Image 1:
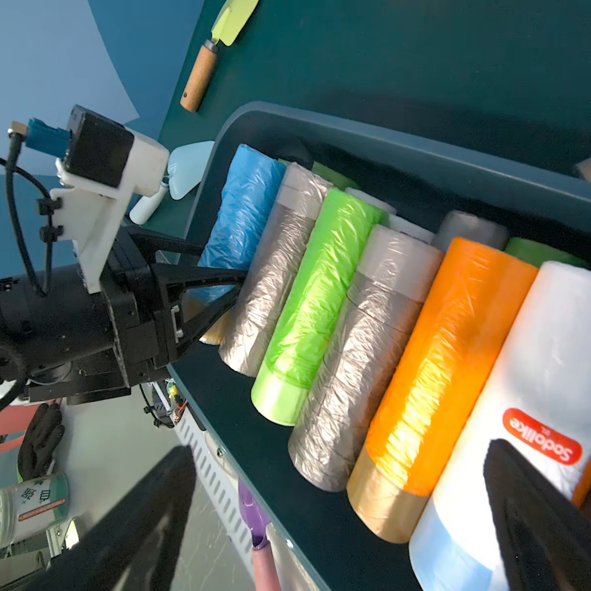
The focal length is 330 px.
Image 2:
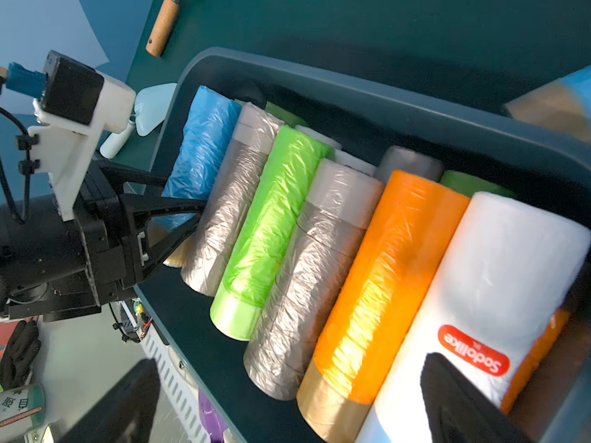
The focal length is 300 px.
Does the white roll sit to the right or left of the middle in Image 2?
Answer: right
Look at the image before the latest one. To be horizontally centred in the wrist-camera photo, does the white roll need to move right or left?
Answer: left
